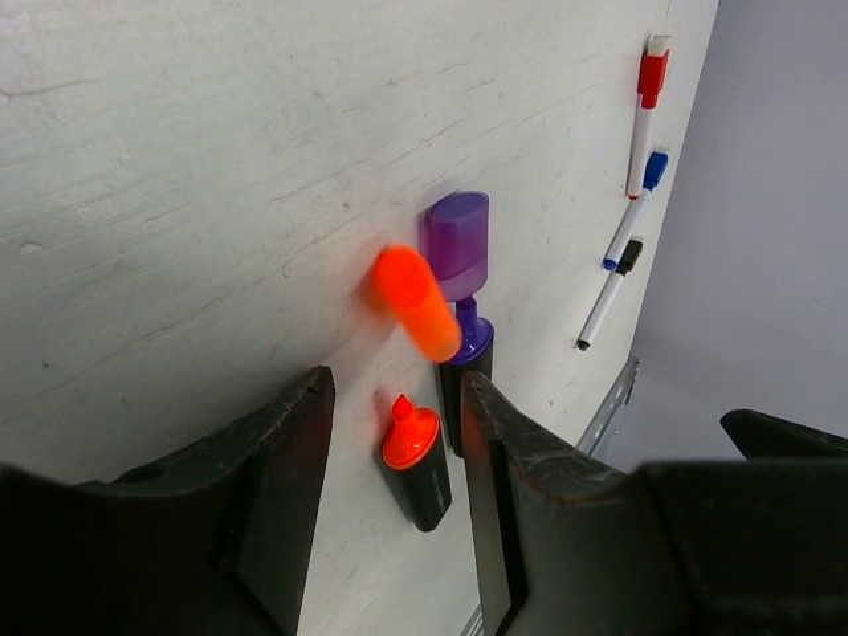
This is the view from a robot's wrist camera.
> My fingers vs the blue cap at (657,162): how far apart, left to right? Answer in inches. Digits only. Positive means right.
8
> Is the purple cap at (457,219) within 0.4in of the gripper's line of approach?
No.
> how far is the orange-yellow cap at (404,281) away from the gripper tips
Answer in inches. Digits only.
1
